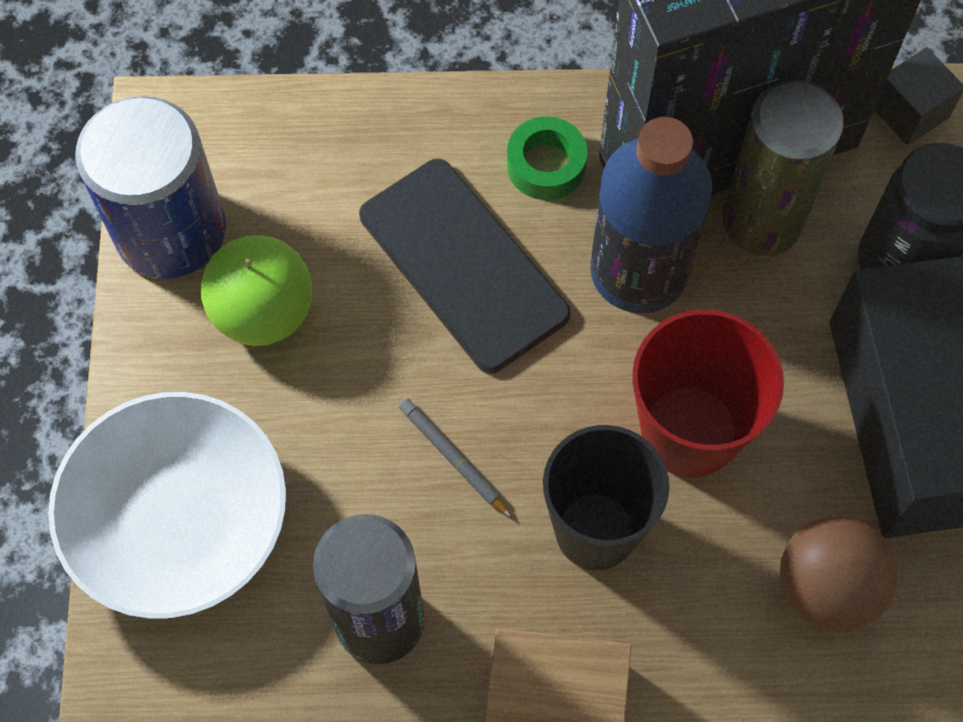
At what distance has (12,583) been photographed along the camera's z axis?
74.07 inches

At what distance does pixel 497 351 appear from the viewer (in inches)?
39.15

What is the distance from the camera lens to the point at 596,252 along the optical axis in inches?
38.72

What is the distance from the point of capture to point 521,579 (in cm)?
94.6

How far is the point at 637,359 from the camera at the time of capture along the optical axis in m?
0.905

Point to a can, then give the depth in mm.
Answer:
(152, 186), 925 mm

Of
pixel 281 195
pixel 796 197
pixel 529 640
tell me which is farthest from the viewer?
pixel 281 195

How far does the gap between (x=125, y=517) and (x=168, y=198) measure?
0.641 feet

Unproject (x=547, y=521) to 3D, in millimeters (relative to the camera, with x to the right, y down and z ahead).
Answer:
(40, 98, 960)

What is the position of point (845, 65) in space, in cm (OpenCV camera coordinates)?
(21.9, -17.7, 94.6)

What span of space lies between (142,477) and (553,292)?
28.2 cm

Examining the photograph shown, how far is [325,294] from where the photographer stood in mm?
1019

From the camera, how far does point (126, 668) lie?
0.926m

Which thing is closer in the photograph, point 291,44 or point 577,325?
point 577,325

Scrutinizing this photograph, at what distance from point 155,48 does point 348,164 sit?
120.9 cm

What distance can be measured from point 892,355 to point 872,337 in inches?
0.64

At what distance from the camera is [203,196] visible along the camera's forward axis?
96.5 centimetres

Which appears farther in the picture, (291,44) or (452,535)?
(291,44)
